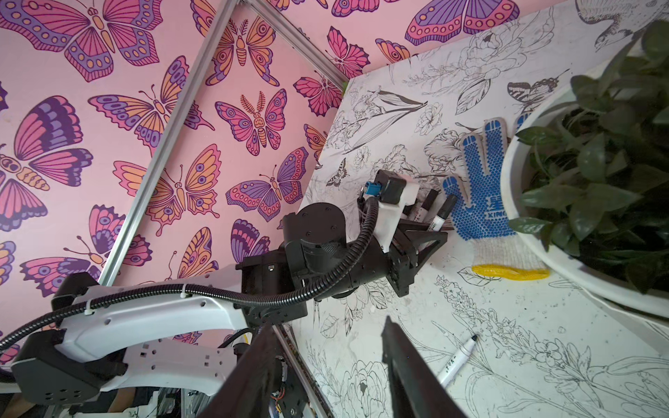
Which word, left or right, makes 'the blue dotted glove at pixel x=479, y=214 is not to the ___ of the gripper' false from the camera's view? right
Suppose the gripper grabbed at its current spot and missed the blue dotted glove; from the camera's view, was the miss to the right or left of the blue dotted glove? left
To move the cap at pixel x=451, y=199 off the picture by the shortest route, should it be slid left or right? right
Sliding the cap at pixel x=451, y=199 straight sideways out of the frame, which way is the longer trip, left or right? left
